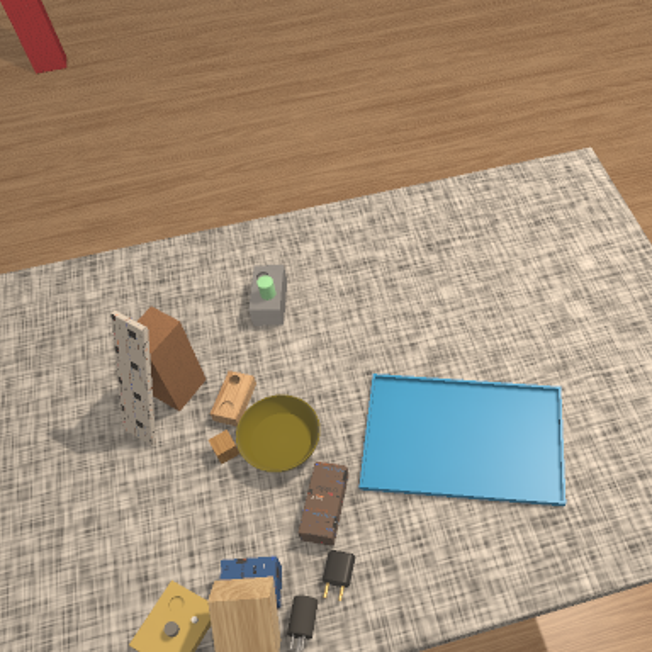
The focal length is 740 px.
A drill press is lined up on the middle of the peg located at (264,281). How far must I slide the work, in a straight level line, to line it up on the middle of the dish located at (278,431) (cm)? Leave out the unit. 23
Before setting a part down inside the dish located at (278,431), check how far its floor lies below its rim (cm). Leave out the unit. 3
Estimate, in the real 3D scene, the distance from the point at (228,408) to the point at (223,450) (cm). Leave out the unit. 7
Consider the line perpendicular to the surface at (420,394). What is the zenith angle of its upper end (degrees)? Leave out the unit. 0
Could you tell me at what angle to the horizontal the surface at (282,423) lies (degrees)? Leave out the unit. 0
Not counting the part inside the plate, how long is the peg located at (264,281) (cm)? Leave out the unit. 3
